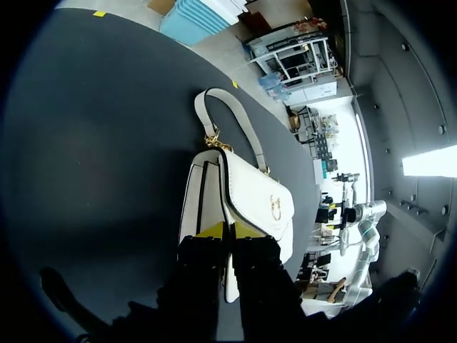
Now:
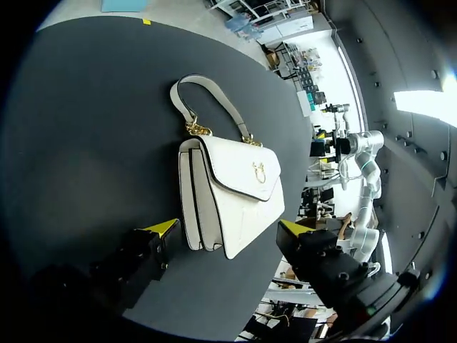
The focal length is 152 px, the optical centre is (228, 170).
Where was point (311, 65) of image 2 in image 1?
[329, 132]
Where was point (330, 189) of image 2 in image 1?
[328, 255]
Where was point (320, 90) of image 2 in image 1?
[333, 157]
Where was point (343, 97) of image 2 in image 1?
[354, 167]
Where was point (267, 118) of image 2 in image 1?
[292, 186]
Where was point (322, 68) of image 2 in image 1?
[338, 135]
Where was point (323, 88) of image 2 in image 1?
[336, 157]
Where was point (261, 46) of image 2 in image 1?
[286, 107]
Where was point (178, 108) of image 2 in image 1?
moved
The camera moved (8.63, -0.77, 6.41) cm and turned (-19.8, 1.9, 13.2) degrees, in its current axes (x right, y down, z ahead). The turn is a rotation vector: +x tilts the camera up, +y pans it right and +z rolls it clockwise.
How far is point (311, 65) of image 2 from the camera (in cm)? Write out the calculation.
Same point in image 1: (329, 132)
Lens distortion: too large to triangulate
Estimated depth ≈ 348.9 cm
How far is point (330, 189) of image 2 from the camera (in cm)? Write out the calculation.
Same point in image 1: (328, 255)
Lens distortion: too large to triangulate
Estimated depth ≈ 209.2 cm
